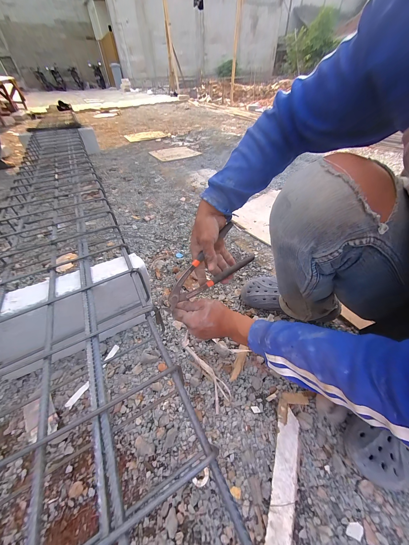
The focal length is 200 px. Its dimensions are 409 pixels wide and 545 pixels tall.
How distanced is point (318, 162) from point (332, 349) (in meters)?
0.227

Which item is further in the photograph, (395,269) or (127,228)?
(127,228)

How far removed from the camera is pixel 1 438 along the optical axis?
16.00 inches

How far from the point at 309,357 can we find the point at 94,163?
202.8 cm

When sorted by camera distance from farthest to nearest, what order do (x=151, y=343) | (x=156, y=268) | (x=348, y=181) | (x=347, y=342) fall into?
(x=156, y=268) → (x=151, y=343) → (x=347, y=342) → (x=348, y=181)

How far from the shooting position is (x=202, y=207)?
37.7 cm

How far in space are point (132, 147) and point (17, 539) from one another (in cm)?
259.0

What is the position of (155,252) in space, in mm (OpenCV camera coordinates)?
(-209, -83, 848)

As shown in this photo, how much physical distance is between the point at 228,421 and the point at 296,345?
0.262 meters

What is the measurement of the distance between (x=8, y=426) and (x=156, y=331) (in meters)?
0.405

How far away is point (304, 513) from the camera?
328 millimetres

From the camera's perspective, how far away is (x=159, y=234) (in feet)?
3.113

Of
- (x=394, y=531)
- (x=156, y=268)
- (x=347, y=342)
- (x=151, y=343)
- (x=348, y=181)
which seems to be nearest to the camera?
(x=348, y=181)

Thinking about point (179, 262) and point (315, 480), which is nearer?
point (315, 480)

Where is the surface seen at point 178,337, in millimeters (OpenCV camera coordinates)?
(-74, 183, 560)

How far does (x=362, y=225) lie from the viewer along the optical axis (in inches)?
8.26

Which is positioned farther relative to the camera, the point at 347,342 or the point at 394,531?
the point at 394,531

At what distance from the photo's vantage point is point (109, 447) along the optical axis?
0.766 feet

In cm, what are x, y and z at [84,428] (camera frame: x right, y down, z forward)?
(-25.2, 32.6, 41.8)

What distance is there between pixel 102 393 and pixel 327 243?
34.6 centimetres

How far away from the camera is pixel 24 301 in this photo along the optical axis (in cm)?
40.7

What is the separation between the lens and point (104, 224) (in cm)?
101.2

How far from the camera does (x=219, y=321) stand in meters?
0.366
